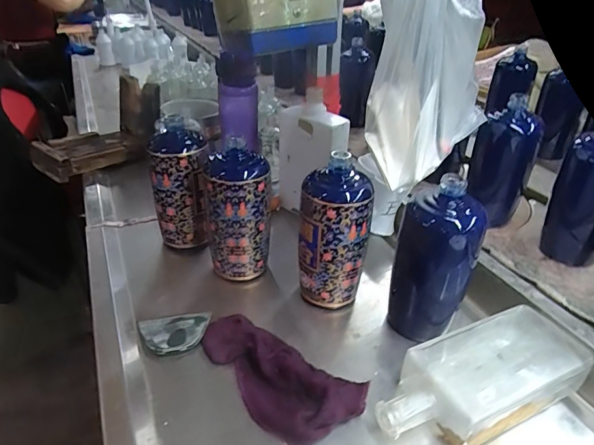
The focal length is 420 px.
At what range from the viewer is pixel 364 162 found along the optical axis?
71.2 cm

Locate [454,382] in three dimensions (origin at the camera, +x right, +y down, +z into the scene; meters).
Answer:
(0.144, 0.145, 0.386)

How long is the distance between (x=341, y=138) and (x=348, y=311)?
0.837ft

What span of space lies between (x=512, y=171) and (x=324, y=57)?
1.074 feet

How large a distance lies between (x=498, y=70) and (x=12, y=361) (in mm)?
1462

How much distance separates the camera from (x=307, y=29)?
58.5 cm

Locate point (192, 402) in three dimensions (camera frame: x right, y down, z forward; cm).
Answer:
(-10.2, 17.8, 41.6)

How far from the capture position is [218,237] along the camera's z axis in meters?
0.529

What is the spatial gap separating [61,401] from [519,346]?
107.1 cm

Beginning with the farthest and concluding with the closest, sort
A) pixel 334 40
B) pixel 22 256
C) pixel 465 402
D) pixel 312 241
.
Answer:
pixel 22 256
pixel 334 40
pixel 312 241
pixel 465 402

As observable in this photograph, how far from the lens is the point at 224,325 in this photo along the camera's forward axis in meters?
0.482

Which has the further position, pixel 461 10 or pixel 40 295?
pixel 40 295

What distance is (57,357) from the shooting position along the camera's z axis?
44.15 inches

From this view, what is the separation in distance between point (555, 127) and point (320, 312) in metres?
0.652

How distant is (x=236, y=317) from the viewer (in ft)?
1.599

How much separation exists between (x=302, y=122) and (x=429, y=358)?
1.247ft

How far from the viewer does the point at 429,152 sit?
0.522 metres

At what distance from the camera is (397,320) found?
0.508 m

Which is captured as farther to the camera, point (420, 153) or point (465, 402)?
point (420, 153)

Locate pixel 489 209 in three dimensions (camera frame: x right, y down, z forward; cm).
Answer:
(29.6, -2.1, 64.8)

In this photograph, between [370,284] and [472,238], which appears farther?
[370,284]

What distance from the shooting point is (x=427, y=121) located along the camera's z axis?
1.610ft

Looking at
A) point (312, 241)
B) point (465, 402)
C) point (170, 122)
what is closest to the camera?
point (465, 402)
